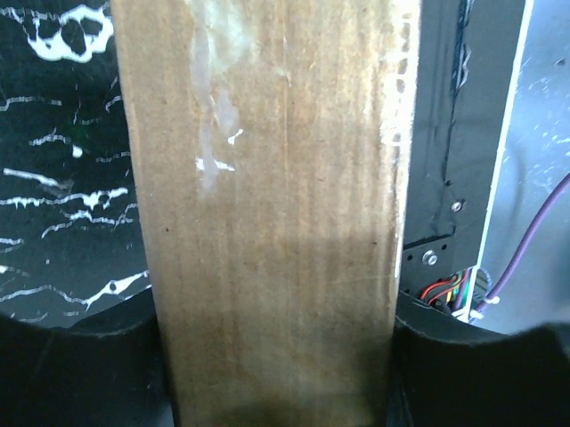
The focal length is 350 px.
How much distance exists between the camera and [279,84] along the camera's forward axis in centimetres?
6.1

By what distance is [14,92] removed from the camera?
185 mm

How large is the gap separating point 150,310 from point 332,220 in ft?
0.152

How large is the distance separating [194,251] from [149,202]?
1.3 cm

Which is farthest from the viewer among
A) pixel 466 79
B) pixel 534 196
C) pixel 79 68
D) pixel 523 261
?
pixel 523 261

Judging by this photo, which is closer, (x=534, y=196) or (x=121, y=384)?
(x=121, y=384)

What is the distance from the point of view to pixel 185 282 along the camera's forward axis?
71mm

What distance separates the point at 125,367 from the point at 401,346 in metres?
0.054

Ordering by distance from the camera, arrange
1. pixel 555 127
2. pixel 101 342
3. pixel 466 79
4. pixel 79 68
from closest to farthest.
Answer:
pixel 101 342 → pixel 79 68 → pixel 466 79 → pixel 555 127

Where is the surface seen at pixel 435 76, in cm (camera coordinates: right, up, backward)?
(11.6, 10.9, -26.8)

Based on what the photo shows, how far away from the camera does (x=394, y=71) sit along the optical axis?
6.0cm

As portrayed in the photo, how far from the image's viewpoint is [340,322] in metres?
0.073

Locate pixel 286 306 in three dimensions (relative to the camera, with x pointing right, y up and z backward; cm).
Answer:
(0.0, -1.9, -7.2)

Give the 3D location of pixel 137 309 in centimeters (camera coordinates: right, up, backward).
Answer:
(-3.5, -2.1, -8.0)

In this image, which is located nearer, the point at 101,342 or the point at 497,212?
the point at 101,342

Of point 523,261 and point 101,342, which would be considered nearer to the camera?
point 101,342

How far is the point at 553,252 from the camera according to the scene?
1.381 feet

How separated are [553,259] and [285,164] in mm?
495

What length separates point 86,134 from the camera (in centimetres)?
20.4

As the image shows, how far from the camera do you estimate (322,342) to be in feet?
0.245

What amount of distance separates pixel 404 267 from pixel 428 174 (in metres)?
0.089

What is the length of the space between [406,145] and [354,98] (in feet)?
0.042

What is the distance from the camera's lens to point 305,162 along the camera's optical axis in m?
0.064
